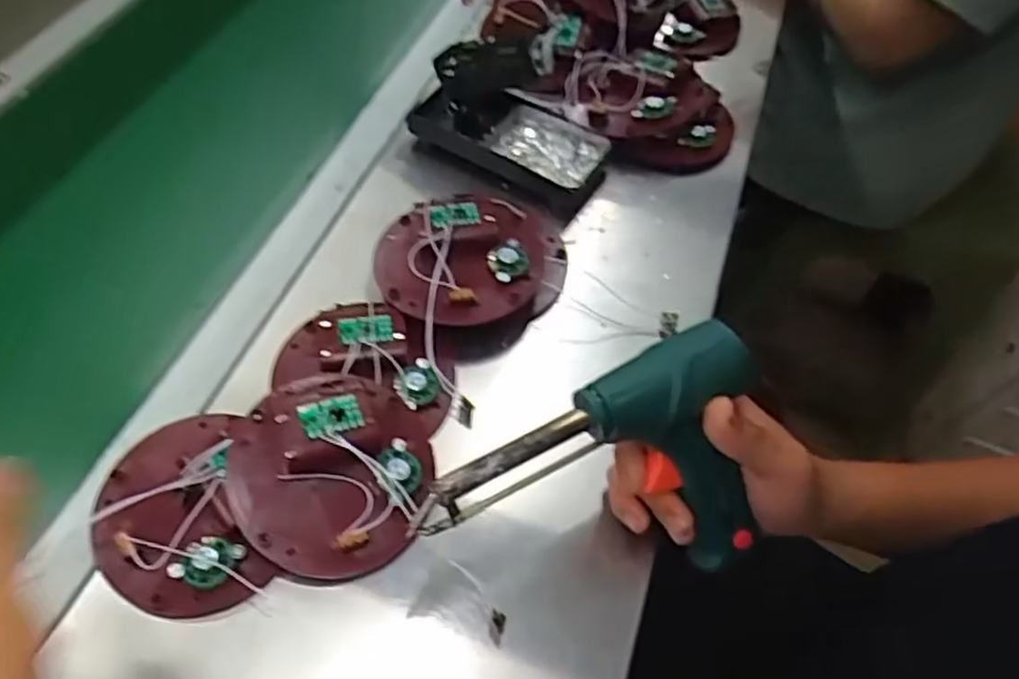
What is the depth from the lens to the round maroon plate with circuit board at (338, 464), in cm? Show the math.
Edges: (225, 478), (434, 478)
Physical span parallel to the image plane ~ 12.3 cm
Span in pixels = 434 - 225 = 209 px
Focal length ~ 700 px
Depth = focal length * physical span / span in pixels = 700 * 12.3 / 209 = 41.2 cm
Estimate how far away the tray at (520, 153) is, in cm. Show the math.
Edges: (430, 94), (597, 188)
Physical span parallel to the image plane ~ 16.6 cm
Span in pixels = sqrt((597 - 430)**2 + (188 - 94)**2) = 192 px
Depth = focal length * physical span / span in pixels = 700 * 16.6 / 192 = 60.5 cm
